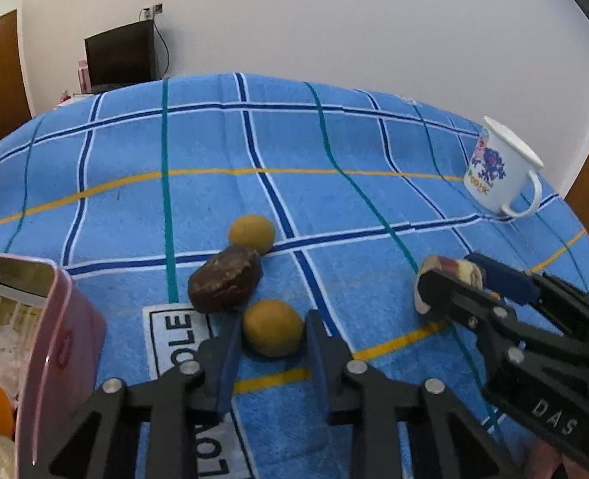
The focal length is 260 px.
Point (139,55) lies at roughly 41.9in from the camera.
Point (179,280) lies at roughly 5.3in from the camera.
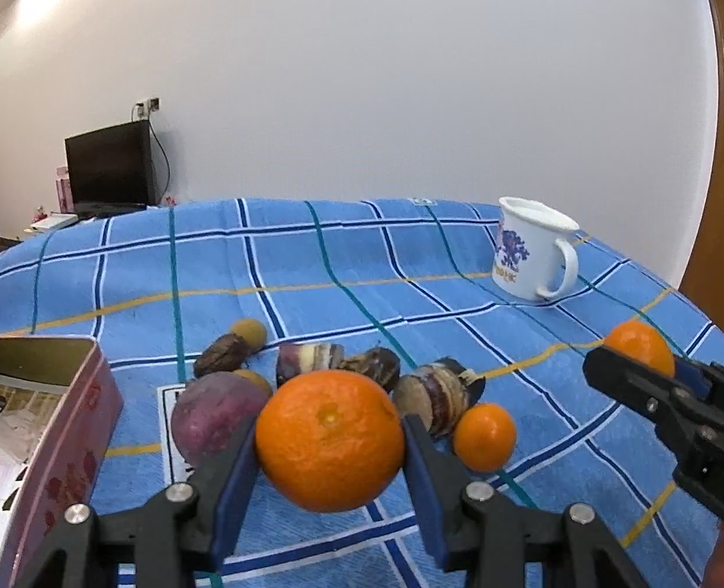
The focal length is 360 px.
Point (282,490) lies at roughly 3.5in from the camera.
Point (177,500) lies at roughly 2.5in from the camera.
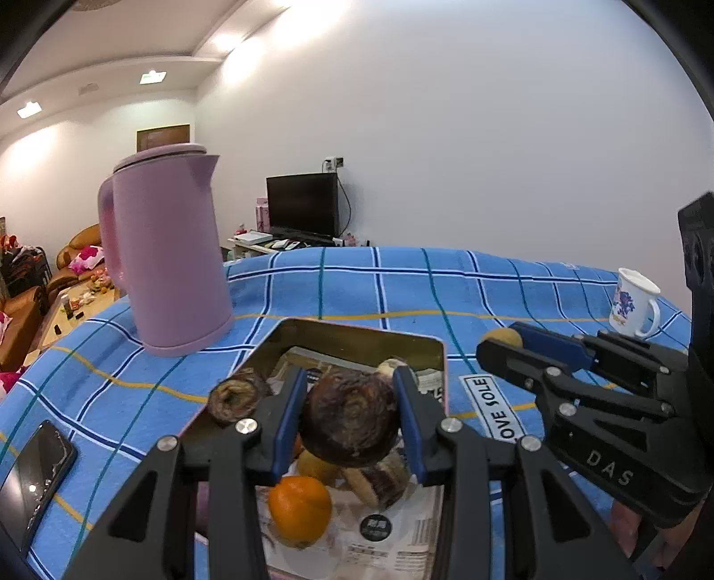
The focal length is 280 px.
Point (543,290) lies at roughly 14.4in from the camera.
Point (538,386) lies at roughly 3.8in from the camera.
